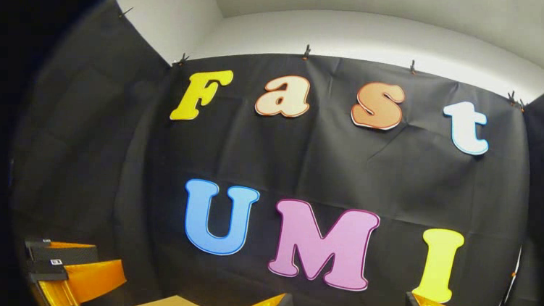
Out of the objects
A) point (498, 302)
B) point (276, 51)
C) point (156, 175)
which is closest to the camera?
point (498, 302)

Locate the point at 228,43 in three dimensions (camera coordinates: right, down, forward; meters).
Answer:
(-0.408, -0.964, 1.592)

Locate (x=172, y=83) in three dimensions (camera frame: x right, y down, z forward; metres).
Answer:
(-0.666, -0.515, 1.315)

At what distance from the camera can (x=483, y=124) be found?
661mm

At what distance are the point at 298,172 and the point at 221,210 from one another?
34.3cm

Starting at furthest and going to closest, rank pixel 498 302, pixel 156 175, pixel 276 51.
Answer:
pixel 276 51 → pixel 156 175 → pixel 498 302

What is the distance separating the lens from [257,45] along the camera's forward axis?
145.6 cm

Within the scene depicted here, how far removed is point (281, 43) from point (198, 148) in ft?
3.058

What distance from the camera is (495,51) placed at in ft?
3.824

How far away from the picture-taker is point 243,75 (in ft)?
3.693

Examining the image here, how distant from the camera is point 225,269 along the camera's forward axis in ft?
2.598

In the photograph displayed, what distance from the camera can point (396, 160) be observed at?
72.0cm

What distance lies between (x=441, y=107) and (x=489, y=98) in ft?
1.039

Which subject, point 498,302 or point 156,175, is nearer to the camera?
point 498,302

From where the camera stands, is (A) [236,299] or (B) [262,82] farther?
(B) [262,82]

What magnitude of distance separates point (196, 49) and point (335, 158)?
64.48 inches

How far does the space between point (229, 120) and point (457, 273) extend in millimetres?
1125

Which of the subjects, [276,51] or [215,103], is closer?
[215,103]

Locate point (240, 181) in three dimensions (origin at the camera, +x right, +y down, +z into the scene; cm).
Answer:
(-12.5, 11.9, 88.8)

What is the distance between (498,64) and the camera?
1.004 metres

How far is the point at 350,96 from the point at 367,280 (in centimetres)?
80.7

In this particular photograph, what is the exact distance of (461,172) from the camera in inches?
24.21

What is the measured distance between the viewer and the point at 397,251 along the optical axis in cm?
59.2
